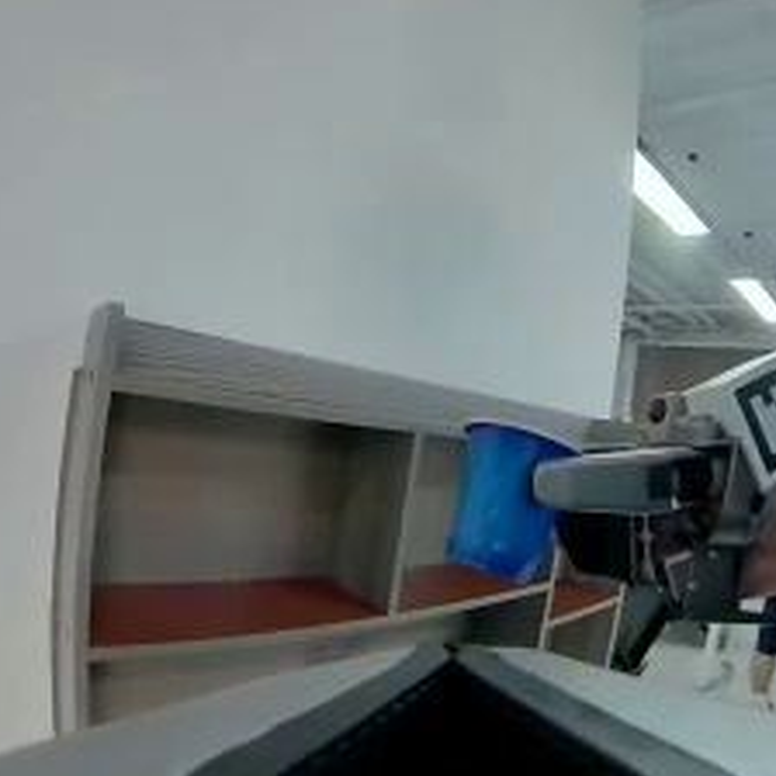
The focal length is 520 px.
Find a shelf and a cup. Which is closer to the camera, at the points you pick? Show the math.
Shelf: at (237, 524), depth ≈ 55.6 cm
Cup: at (504, 497), depth ≈ 26.9 cm
Depths: 26.9 < 55.6
Answer: cup
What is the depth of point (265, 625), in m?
0.463
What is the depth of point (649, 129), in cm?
249.7
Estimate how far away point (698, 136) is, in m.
2.448
